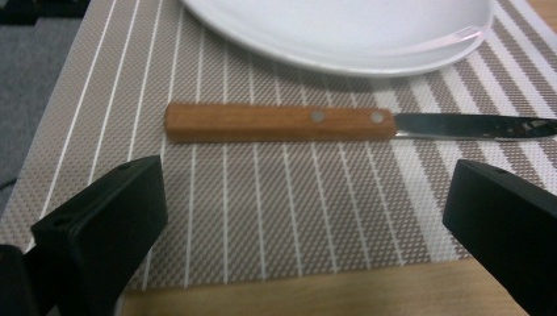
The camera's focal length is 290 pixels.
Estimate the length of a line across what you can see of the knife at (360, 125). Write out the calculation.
Real size ≈ 1.4 cm
Edge pixels: (360, 108), (360, 140)
Size in pixels = 140 - 108 = 32 px
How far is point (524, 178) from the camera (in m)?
0.128
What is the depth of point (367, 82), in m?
0.149
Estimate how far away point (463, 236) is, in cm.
8.3
